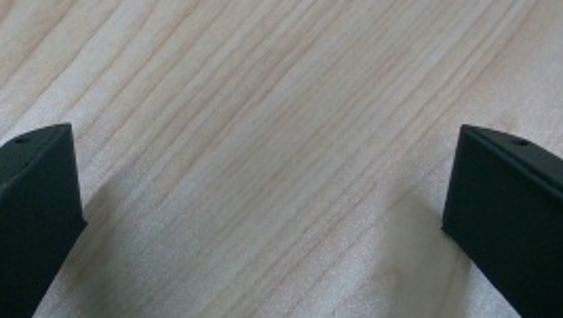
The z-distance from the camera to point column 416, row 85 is 12.2 centimetres.
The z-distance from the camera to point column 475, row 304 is 10.1 centimetres.
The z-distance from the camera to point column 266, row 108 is 11.4 centimetres.
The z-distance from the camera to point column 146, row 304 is 9.2 centimetres.
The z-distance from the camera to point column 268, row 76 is 11.8 centimetres.
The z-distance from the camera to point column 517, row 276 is 7.9 centimetres.
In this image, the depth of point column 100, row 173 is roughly 10.2 centimetres.
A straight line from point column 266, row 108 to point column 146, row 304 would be 5.3 centimetres long.
